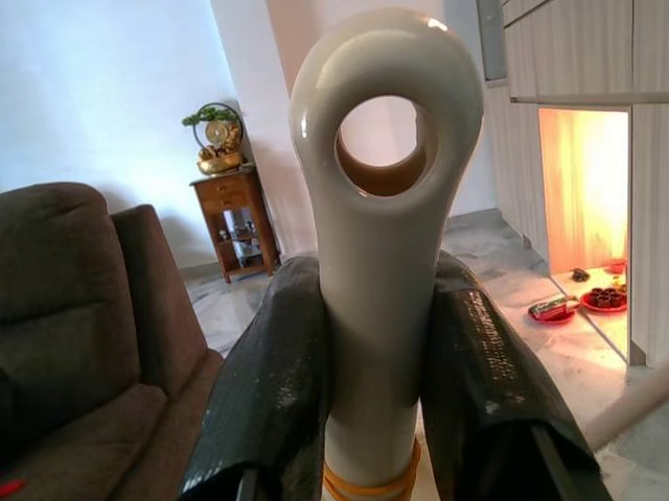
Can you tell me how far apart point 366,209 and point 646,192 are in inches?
54.49

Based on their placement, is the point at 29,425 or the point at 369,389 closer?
the point at 369,389

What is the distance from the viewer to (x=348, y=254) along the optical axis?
66 mm

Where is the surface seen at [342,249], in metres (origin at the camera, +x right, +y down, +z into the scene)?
(0.001, 0.000, 0.066)

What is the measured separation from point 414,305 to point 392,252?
1.1 cm

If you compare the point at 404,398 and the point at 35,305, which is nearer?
the point at 404,398

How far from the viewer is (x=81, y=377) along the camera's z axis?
79.1 centimetres

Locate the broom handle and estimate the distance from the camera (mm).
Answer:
[382, 260], 65 mm

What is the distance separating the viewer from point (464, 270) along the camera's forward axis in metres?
0.083

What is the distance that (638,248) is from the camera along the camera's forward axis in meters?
1.248

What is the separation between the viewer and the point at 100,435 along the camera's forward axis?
2.479ft

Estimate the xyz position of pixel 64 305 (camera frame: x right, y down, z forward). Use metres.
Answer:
(-0.518, 0.109, 0.799)

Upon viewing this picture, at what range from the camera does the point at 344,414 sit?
0.083 metres

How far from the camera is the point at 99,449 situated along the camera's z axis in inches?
29.11

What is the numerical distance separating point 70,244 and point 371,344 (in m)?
0.891

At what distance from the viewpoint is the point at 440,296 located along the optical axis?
7.5cm

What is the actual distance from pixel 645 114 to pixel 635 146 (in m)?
0.102

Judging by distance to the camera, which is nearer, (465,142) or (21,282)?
(465,142)
